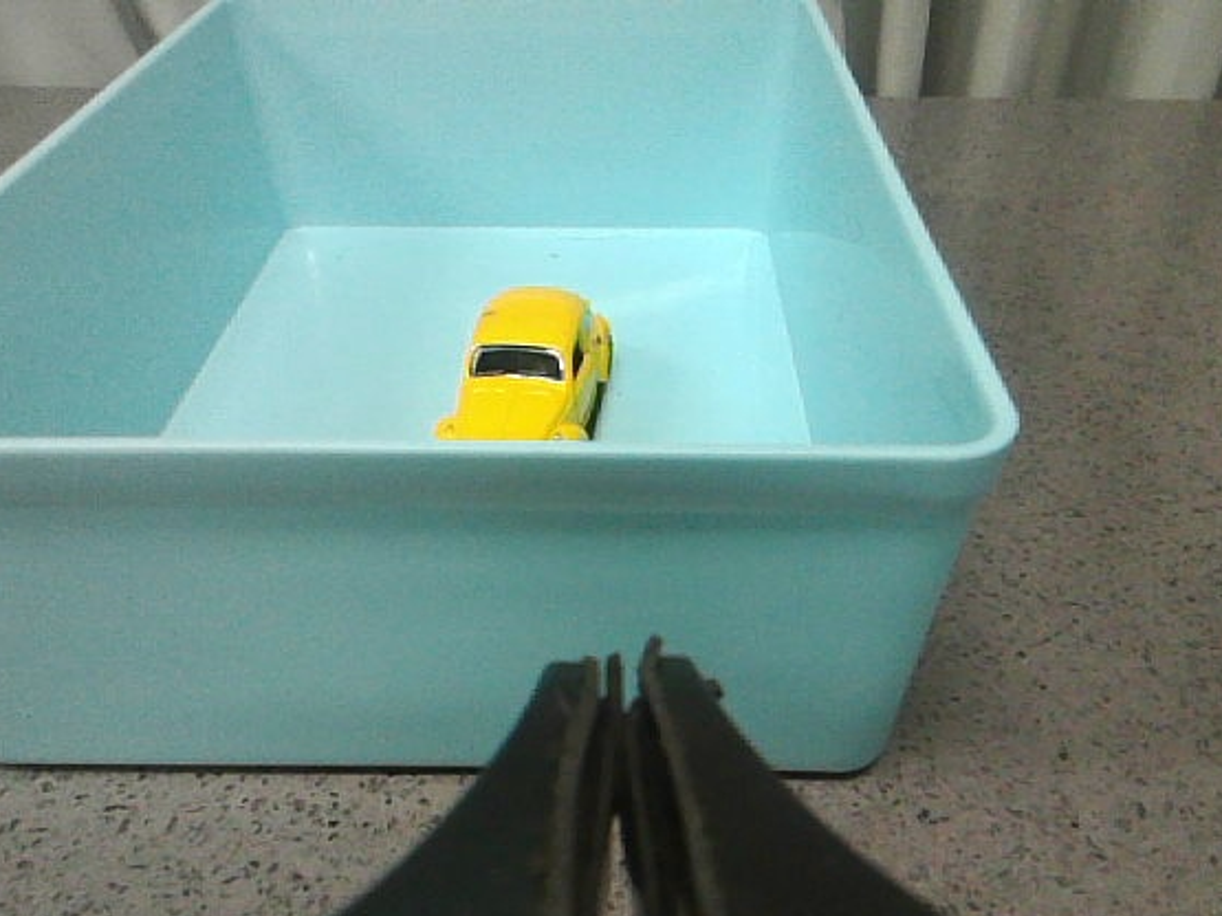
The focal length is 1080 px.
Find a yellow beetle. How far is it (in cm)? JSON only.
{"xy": [538, 362], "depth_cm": 33.7}
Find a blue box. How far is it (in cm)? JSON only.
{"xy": [201, 544], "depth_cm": 20.6}
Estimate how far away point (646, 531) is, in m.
0.200
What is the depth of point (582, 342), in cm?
35.4
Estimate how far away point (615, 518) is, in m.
0.198
